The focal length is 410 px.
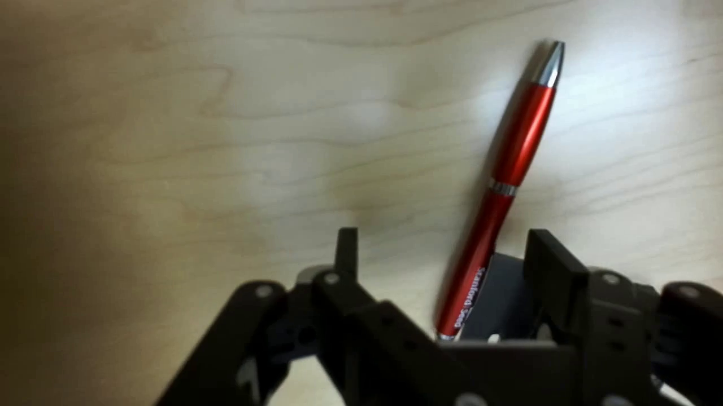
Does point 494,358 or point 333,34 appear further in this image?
point 333,34

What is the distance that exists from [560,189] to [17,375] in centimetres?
29.9

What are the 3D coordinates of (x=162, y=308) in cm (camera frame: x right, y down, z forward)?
(-10.2, 5.3, 20.9)

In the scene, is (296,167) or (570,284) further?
(296,167)

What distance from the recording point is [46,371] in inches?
9.01

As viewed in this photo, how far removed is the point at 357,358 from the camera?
99mm

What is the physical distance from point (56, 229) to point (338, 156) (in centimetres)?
14.0

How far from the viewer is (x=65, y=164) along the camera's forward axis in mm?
184

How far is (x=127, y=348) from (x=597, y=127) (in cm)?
24.8

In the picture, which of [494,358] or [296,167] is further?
[296,167]

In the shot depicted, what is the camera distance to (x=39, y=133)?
0.591 feet

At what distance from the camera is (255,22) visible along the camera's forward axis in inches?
6.25

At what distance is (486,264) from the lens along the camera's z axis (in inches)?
6.96

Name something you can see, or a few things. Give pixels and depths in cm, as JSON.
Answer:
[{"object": "pen", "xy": [501, 190], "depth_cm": 16.3}]

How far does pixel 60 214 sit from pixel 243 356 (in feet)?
0.52

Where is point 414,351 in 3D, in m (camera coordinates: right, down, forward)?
(0.010, 0.030, 0.085)

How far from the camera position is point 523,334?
19.5cm

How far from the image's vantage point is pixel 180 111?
0.17 meters
